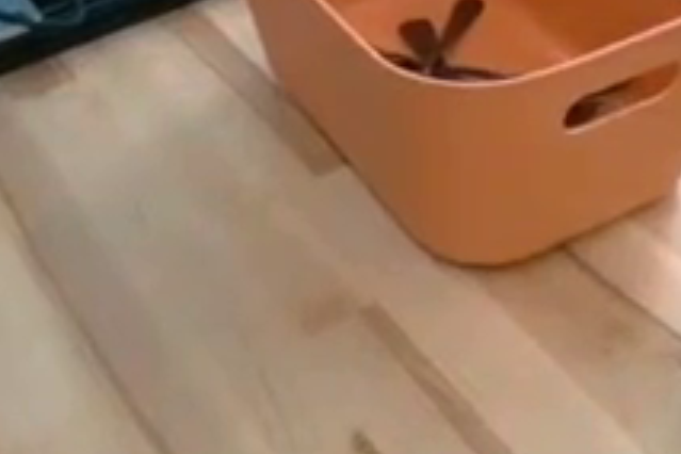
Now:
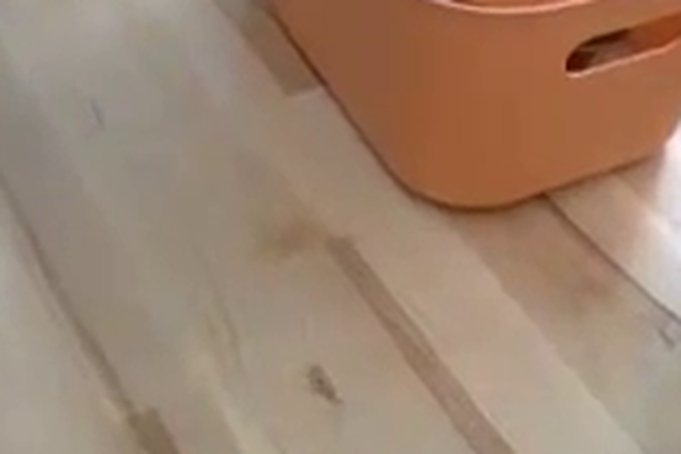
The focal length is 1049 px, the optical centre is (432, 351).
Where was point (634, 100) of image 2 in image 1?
[636, 147]
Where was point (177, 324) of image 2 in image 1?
[227, 403]
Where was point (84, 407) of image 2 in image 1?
out of view
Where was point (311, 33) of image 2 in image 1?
[330, 117]
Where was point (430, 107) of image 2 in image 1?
[441, 177]
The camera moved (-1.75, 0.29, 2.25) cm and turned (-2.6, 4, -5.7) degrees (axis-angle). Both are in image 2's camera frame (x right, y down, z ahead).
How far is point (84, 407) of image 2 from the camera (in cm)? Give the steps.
Same point in image 1: out of view, so can't triangulate
Depth ≈ 39.8 cm
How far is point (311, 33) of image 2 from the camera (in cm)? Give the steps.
Same point in image 1: (330, 117)
Lens distortion: small
Without the rotation = (330, 117) rotated by (2.6, -4, 5.7) degrees = (281, 51)
Parallax in x = 281 - 311 = -30 px
Pixels from centre = 281 - 432 = -151 px
Depth = (focal length · move right - pixels from centre · move ahead) / parallax = (1049 · (-1.75) - (-151) · 2.25) / (-30) = (-1835.75 - (-339.75)) / (-30) = -1496 / (-30) = 49.9 cm
